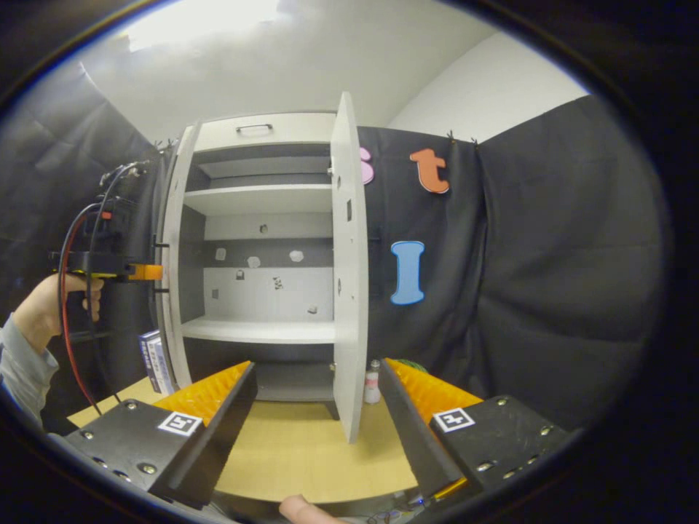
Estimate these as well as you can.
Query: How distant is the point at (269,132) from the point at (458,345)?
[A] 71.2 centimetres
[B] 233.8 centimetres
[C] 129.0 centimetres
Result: C
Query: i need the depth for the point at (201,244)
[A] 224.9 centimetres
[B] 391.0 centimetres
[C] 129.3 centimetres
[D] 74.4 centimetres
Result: D
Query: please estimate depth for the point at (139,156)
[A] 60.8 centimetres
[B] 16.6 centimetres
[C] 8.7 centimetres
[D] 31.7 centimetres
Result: A
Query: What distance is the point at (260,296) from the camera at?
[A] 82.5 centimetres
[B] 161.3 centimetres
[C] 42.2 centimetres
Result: A
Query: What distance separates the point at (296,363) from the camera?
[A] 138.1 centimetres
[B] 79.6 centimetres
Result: B
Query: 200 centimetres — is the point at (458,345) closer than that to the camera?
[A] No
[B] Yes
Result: B
